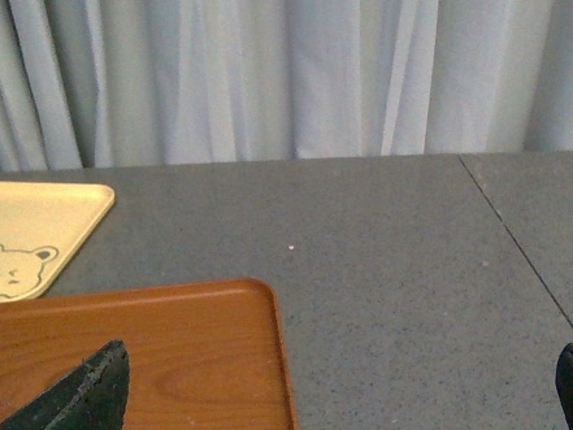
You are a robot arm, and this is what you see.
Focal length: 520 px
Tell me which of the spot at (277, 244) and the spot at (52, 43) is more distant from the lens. The spot at (52, 43).
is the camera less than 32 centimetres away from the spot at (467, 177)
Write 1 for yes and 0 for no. 0
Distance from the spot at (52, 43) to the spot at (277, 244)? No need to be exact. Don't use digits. Thirty-eight centimetres.
